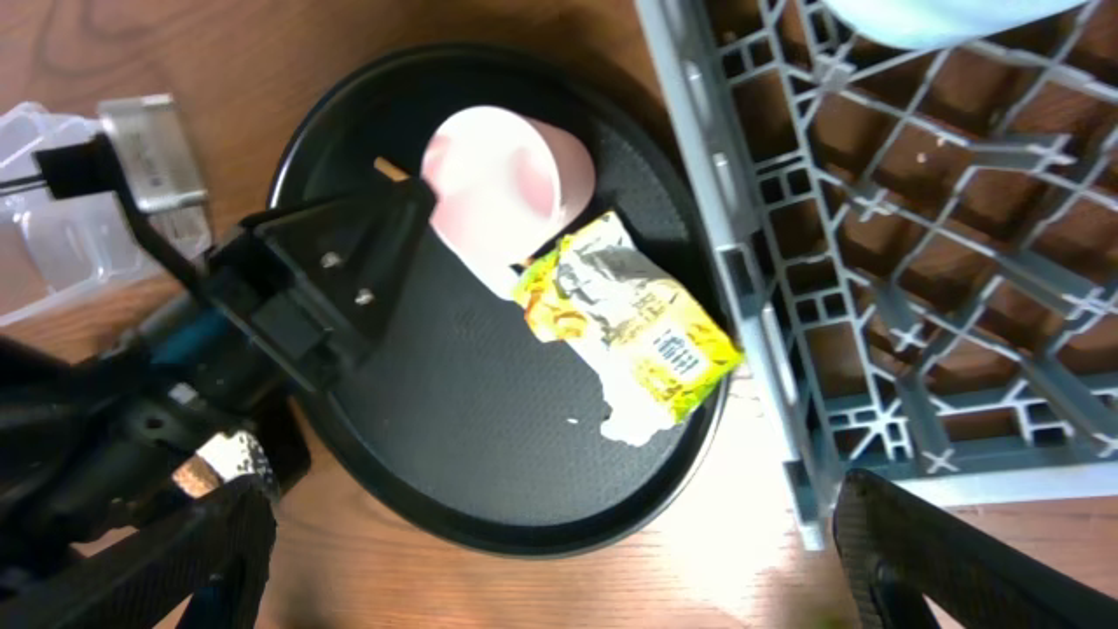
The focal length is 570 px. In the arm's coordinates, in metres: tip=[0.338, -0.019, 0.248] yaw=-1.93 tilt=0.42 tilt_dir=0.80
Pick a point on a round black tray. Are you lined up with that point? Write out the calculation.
Round black tray: at (441, 425)
Where the gripper would land: (724, 268)
Gap right in the picture: about -0.204 m
Gap up in the picture: about -0.142 m
Picture right, in the arm's axes = (cos(yaw), sin(yaw)) = (cos(-1.93), sin(-1.93)) = (-0.352, -0.936)
Picture up, in the arm's axes = (-sin(yaw), cos(yaw)) = (0.936, -0.352)
Move = gap right * picture right + gap up * picture up = -0.204 * (-0.352, -0.936) + (-0.142) * (0.936, -0.352) = (-0.061, 0.241) m
New position = tip + move = (0.338, -0.019) + (-0.061, 0.241) = (0.277, 0.222) m
Length of the move = sqrt((-0.061)^2 + 0.241^2) = 0.249 m
Lined up (within 0.02 m)? 0.249 >= 0.02, so no
